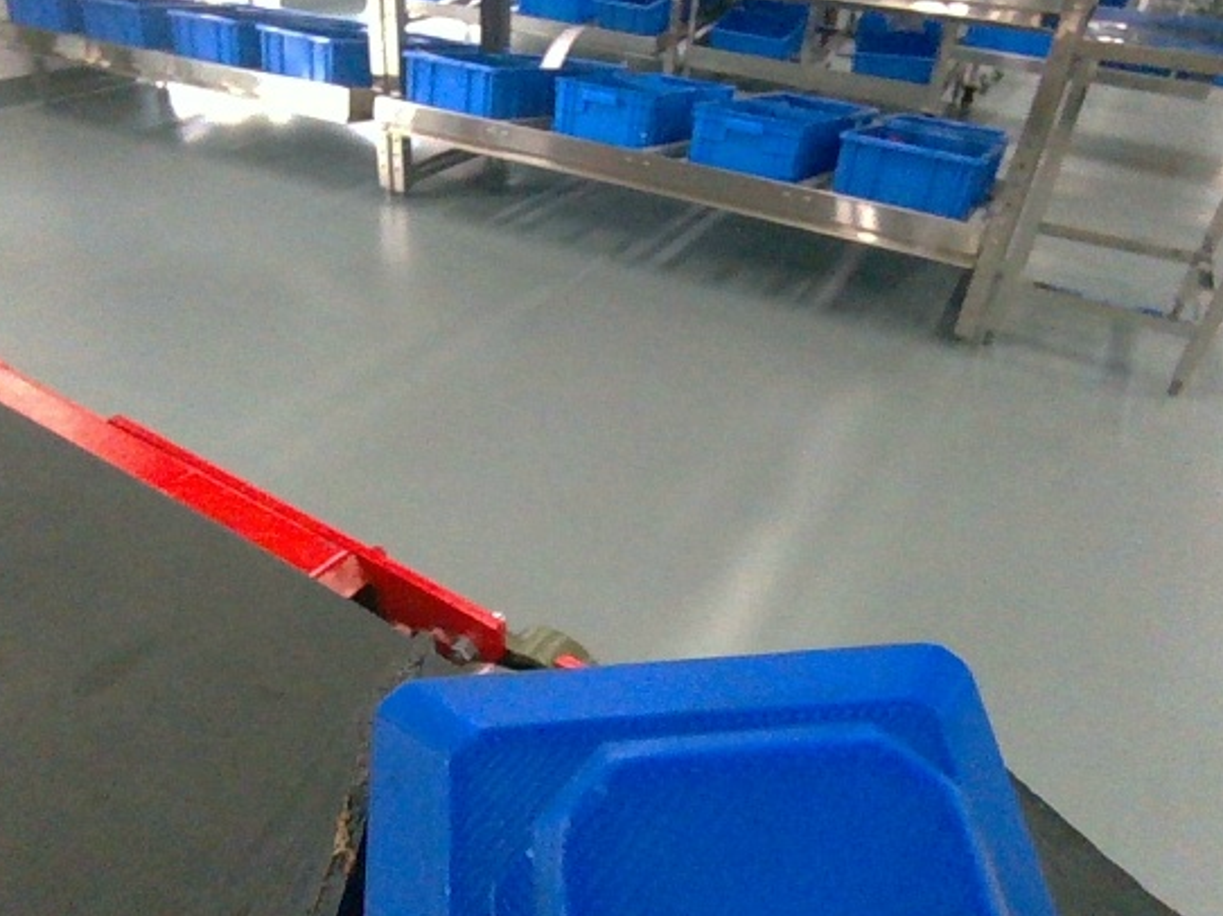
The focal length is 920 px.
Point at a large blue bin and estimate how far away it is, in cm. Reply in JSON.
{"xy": [788, 831], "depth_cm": 6.4}
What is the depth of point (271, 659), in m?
0.434
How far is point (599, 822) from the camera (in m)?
0.062
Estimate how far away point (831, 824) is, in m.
0.064
